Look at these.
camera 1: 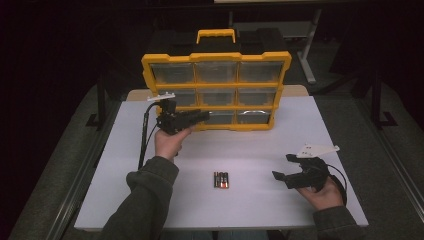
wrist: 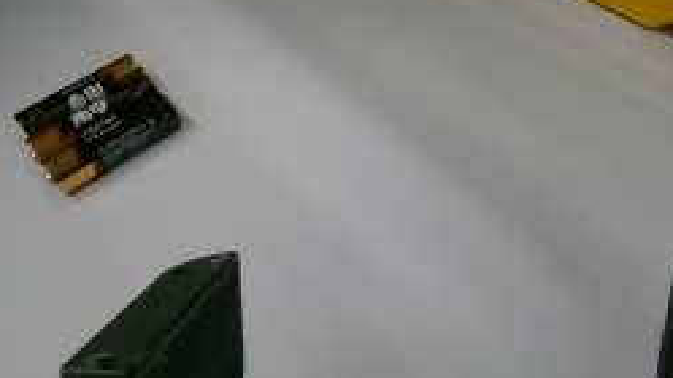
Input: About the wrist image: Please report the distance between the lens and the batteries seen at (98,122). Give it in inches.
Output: About 8.5 inches from the camera.
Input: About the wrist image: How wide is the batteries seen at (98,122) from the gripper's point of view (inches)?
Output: It's about 1.9 inches across.
